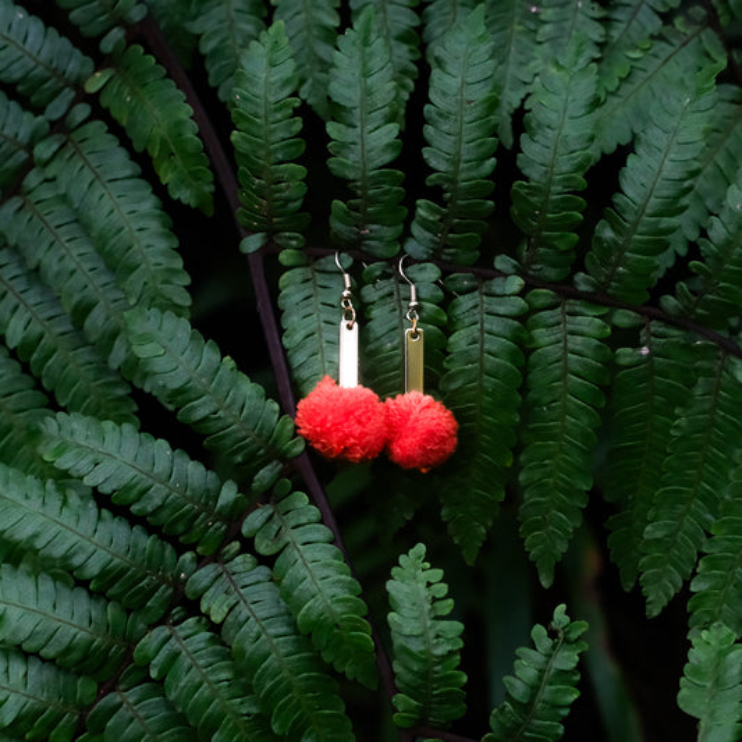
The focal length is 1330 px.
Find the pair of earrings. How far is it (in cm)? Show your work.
Pixel: (372, 416)
Opposite edges: (336, 255), (403, 467)
Apparent span = sqrt((403 - 336)^2 + (467 - 255)^2) = 222 px
True span ≈ 7.2 cm
Depth = focal length * true span / apparent span = 1330 * 7.2 / 222 = 43.1 cm
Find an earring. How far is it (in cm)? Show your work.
Pixel: (415, 407)
Opposite edges: (401, 259), (423, 471)
Apparent span = sqrt((423 - 401)^2 + (471 - 259)^2) = 213 px
True span ≈ 7.0 cm
Depth = focal length * true span / apparent span = 1330 * 7.0 / 213 = 43.7 cm
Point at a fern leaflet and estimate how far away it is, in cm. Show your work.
Pixel: (560, 421)
Opposite edges: (546, 585), (571, 301)
Apparent span = sqrt((571 - 546)^2 + (585 - 301)^2) = 285 px
True span ≈ 9.6 cm
Depth = focal length * true span / apparent span = 1330 * 9.6 / 285 = 44.8 cm
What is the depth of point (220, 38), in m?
0.487
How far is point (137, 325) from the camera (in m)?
0.433
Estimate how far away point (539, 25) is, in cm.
48.9
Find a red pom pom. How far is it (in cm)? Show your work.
Pixel: (343, 421)
Opposite edges: (300, 403), (386, 440)
Apparent span = sqrt((386 - 300)^2 + (440 - 403)^2) = 94 px
True span ≈ 3.0 cm
Depth = focal length * true span / apparent span = 1330 * 3.0 / 94 = 42.4 cm
